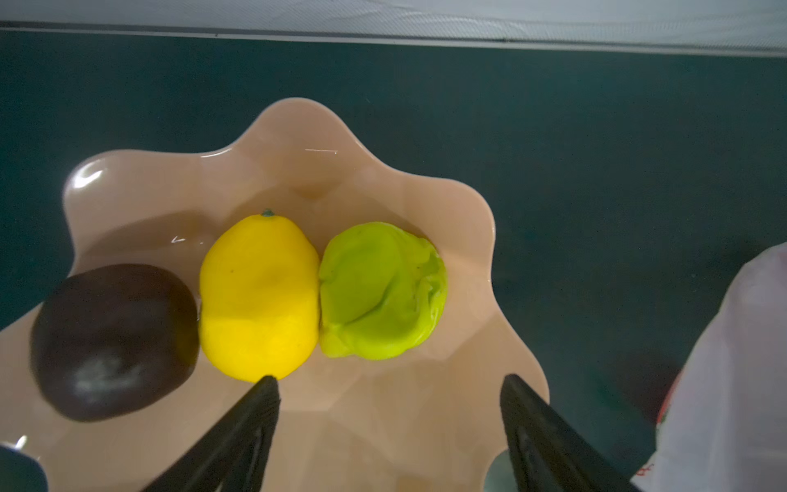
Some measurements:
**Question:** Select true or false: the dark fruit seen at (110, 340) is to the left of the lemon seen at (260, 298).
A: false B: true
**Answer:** B

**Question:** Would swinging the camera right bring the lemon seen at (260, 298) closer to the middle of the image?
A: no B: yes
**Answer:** A

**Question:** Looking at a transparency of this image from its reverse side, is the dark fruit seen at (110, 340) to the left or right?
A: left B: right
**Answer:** B

